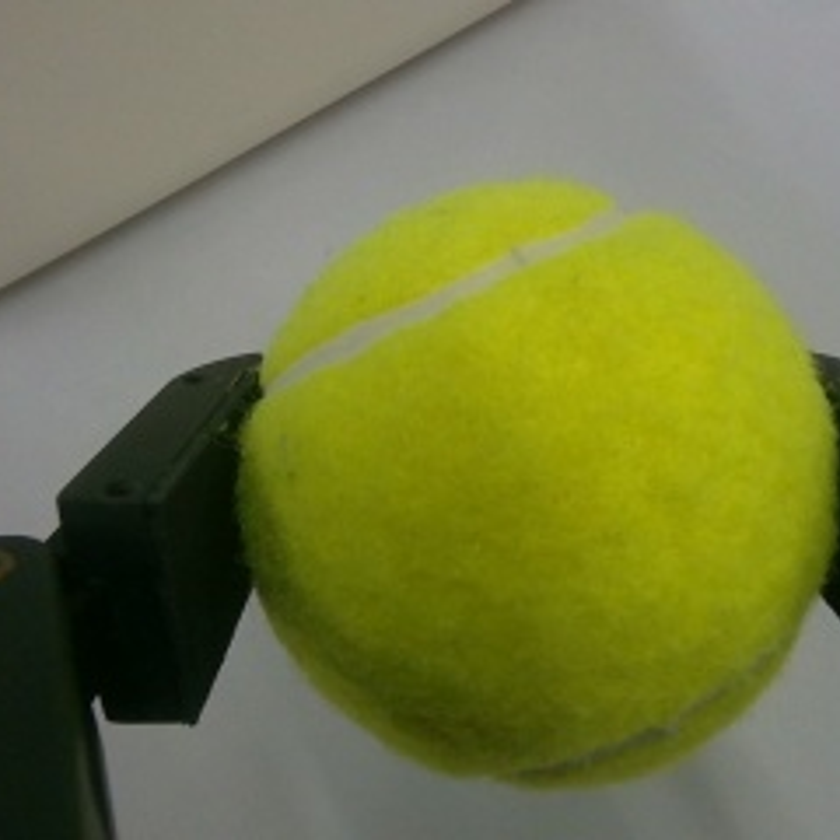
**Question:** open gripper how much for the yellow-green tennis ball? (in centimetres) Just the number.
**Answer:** 6.3

